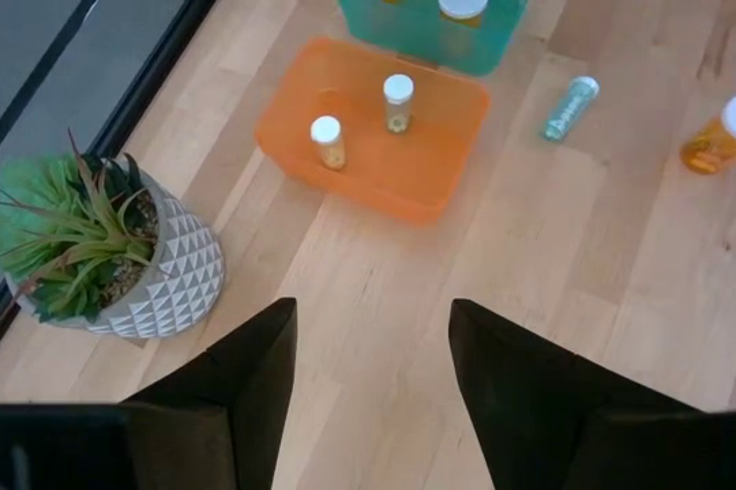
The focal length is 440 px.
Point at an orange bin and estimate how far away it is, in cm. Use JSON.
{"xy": [400, 176], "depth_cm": 44.1}
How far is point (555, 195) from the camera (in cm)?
41.5
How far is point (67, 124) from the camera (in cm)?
158.6
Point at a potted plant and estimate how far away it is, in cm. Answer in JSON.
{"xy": [105, 253], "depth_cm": 29.5}
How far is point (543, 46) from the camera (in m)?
0.46
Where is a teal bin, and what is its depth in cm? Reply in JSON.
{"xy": [405, 26], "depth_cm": 44.1}
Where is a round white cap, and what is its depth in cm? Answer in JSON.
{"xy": [326, 124], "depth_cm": 39.5}
